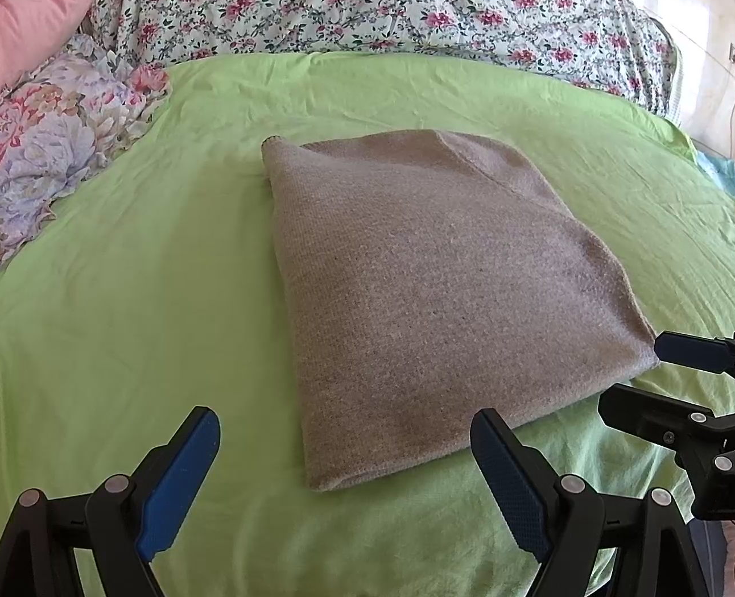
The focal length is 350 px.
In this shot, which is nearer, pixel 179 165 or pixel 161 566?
pixel 161 566

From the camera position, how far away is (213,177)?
0.38m

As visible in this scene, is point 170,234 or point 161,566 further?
point 170,234

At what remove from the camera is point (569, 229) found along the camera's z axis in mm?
242

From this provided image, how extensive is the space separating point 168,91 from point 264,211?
0.45 meters

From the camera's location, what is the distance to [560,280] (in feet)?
0.70

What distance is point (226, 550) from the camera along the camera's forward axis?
0.14 m

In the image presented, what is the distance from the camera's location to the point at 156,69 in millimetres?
500

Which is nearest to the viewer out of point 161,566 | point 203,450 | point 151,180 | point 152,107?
point 203,450

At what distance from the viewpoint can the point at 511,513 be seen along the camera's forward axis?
0.239 feet

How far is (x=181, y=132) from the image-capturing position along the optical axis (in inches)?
18.98

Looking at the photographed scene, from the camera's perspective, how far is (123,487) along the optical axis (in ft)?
0.19

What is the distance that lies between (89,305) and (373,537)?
11.54 inches

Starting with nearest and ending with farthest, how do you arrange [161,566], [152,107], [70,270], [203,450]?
1. [203,450]
2. [161,566]
3. [70,270]
4. [152,107]

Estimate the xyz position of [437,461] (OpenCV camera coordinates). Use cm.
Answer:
(4.0, 8.9, 17.6)

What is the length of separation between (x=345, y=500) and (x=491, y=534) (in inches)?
3.30

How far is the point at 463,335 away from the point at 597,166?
1.515 ft

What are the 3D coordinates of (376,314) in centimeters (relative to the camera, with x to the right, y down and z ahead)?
(0.5, 0.8, 19.2)

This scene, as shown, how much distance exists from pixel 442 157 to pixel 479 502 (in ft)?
0.95

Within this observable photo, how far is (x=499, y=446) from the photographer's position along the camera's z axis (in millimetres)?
86

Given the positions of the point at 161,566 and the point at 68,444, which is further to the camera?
the point at 68,444

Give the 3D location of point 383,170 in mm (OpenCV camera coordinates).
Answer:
(15, -112, 295)
